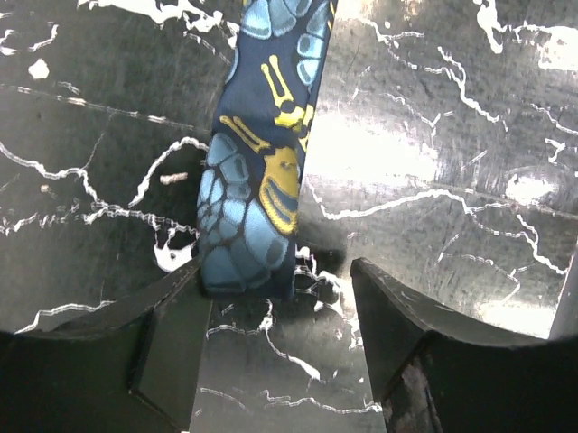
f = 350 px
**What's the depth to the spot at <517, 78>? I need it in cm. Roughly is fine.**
~16 cm

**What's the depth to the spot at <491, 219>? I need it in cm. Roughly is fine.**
~17 cm

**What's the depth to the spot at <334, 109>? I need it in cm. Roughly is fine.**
~15 cm

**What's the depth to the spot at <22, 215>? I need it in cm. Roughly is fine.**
~14 cm

